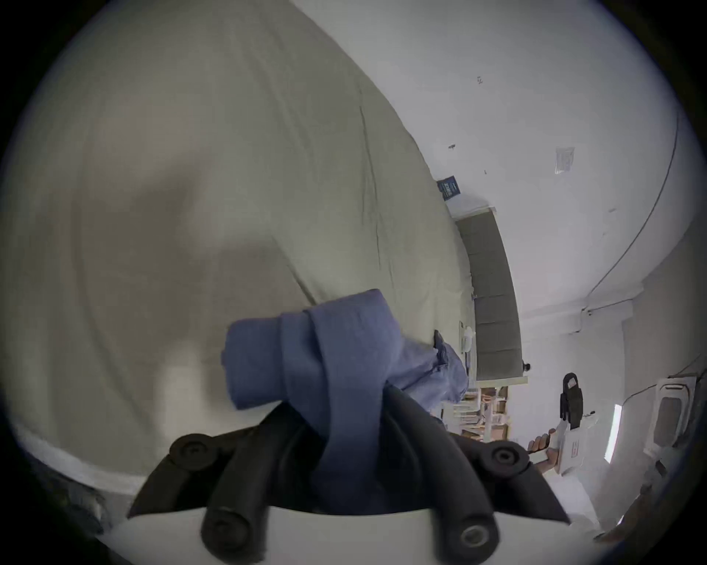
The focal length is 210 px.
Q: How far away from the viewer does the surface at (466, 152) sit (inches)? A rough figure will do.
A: 37 inches
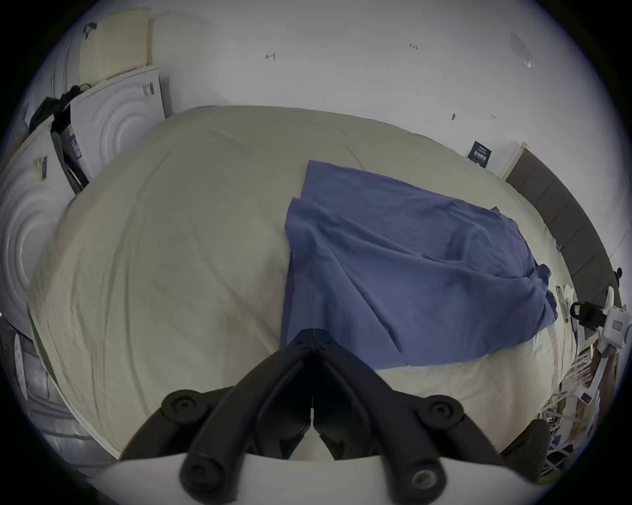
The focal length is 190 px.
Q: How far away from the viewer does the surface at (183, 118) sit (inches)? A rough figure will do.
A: 21 inches
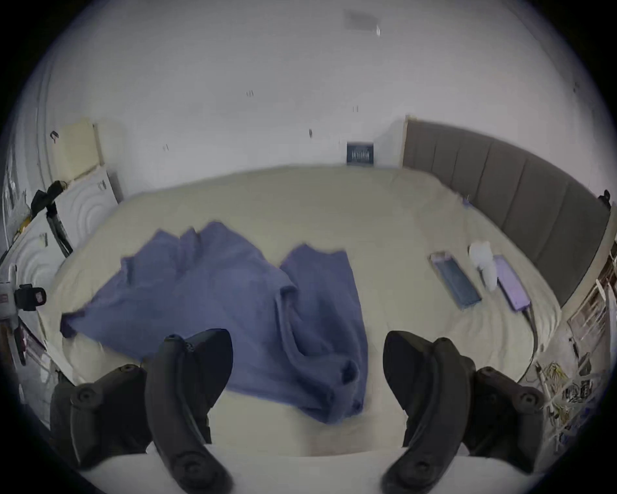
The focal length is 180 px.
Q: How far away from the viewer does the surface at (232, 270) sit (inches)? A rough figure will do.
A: 13 inches
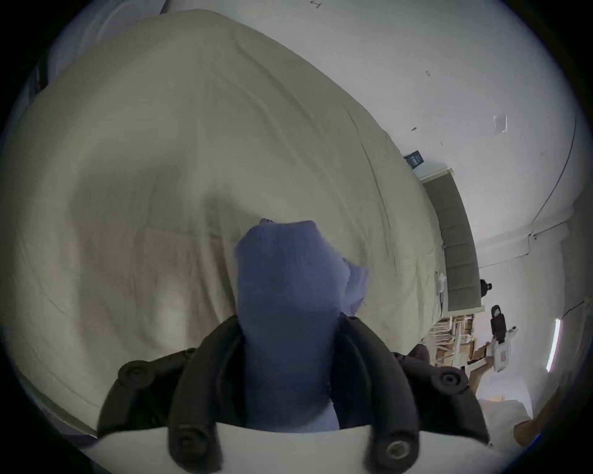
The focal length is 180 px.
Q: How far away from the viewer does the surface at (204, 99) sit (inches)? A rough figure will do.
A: 7 inches
